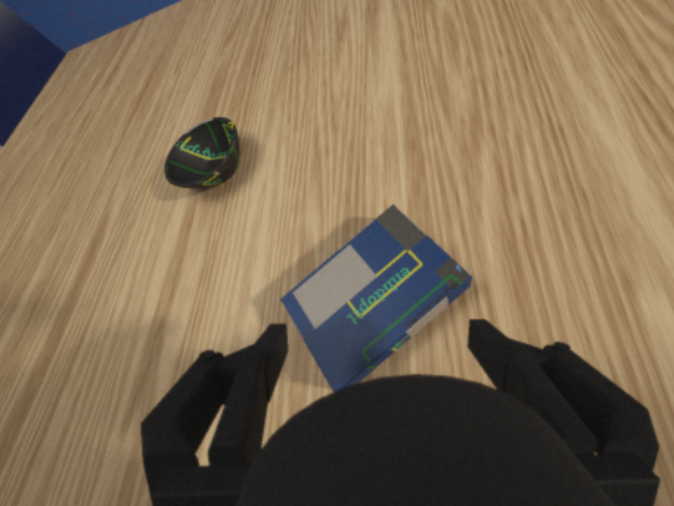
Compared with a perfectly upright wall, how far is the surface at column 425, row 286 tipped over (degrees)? approximately 90°
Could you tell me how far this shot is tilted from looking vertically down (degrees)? approximately 30°
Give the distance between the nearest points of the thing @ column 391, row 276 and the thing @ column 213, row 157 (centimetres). approximately 14.3 centimeters
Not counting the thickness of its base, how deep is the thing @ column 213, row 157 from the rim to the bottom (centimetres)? approximately 2.7 centimeters
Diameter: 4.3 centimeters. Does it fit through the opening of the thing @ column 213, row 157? yes
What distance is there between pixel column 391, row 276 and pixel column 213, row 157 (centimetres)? approximately 25.1 centimeters
